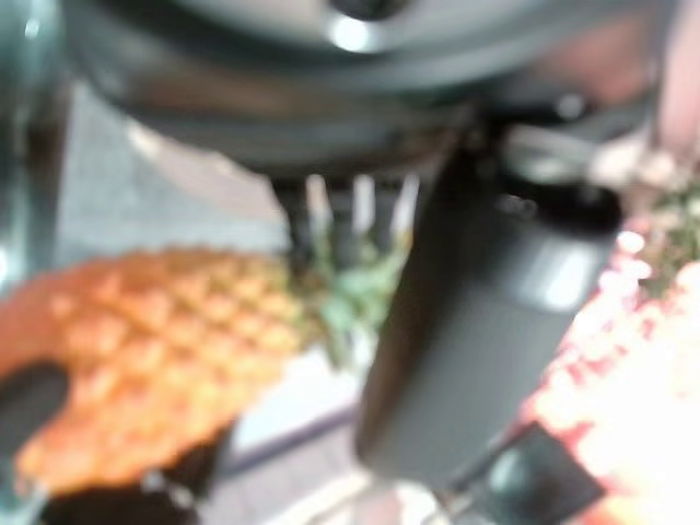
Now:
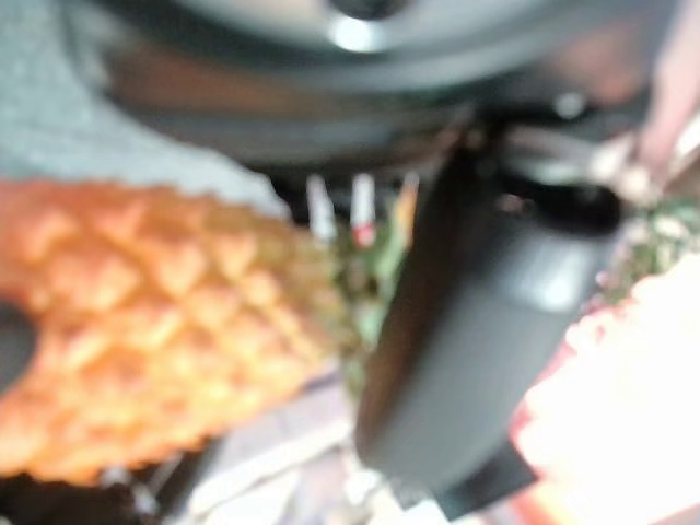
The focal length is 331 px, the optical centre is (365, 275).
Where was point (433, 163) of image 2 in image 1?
on the gripper
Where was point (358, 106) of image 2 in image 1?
on the gripper
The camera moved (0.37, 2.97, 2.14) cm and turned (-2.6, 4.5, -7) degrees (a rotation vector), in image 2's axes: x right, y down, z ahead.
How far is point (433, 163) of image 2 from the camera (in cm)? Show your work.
Same point in image 1: it moves with the camera, so can't triangulate
Estimated depth ≈ 6.2 cm
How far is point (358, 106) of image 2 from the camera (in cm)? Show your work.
Same point in image 1: it moves with the camera, so can't triangulate
Estimated depth ≈ 4.6 cm
